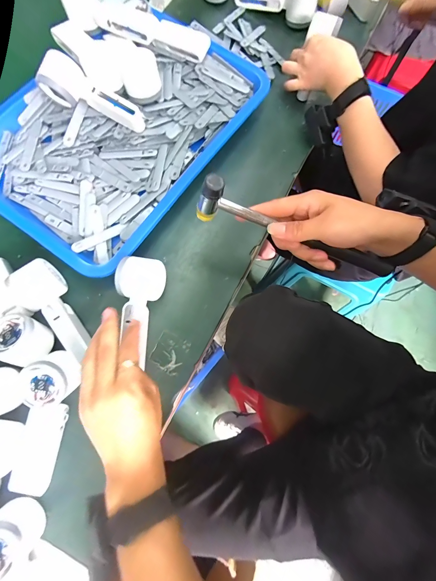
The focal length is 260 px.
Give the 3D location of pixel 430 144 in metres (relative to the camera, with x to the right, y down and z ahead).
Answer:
(0.286, -0.196, 0.355)

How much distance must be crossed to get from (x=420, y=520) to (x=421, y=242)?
273mm

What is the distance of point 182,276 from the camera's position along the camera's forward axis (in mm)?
411

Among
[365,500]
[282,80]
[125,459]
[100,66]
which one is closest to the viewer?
[125,459]

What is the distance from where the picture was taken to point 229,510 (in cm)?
48.2

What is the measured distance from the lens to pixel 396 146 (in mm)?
398

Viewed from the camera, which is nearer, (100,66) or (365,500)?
(365,500)

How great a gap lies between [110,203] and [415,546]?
20.82 inches

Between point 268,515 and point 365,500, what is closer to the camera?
point 365,500

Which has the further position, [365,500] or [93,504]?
[365,500]

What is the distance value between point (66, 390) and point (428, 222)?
18.25 inches

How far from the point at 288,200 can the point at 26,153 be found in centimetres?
43.1

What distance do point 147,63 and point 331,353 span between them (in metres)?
0.519

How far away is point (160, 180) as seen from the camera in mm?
430

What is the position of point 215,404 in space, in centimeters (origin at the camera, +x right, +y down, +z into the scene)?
(-1.0, 47.2, 109.0)

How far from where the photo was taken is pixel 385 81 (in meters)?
1.100

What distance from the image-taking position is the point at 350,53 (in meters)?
0.408

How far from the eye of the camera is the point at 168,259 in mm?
420

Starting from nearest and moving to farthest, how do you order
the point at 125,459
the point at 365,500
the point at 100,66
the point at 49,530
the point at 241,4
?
1. the point at 125,459
2. the point at 365,500
3. the point at 49,530
4. the point at 100,66
5. the point at 241,4

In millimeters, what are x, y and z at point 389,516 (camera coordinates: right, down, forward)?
(171, 225, 263)

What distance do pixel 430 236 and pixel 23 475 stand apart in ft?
1.833

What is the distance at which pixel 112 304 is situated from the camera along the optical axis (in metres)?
0.406

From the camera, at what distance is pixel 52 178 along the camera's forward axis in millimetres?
427
